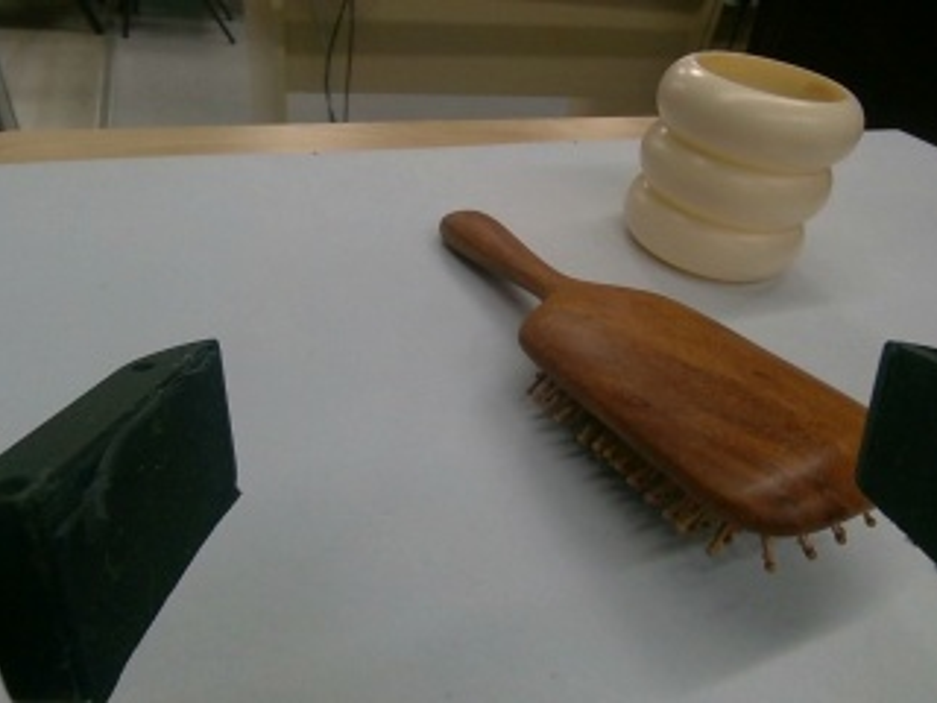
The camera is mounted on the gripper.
Prompt: camera to the cream ribbed cup at (759, 124) distance pls
Give it in cm. Just the number.
Response: 29.8

Prompt: What gripper opening do I need for the cream ribbed cup at (759, 124) (cm)? Just the number.
Response: 9.7

